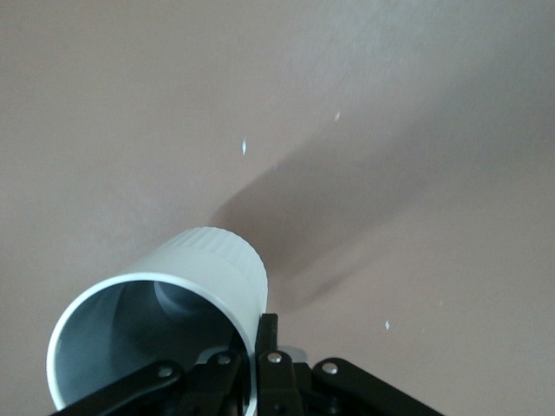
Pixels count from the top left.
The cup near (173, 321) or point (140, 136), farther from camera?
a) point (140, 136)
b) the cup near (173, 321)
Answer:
a) point (140, 136)
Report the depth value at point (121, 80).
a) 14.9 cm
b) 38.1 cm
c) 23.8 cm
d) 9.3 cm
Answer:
c) 23.8 cm
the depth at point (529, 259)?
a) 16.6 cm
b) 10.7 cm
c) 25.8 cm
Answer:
c) 25.8 cm
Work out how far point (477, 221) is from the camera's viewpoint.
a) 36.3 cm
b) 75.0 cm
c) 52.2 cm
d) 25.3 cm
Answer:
d) 25.3 cm
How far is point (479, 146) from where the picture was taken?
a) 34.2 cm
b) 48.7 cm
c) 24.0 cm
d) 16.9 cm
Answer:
c) 24.0 cm
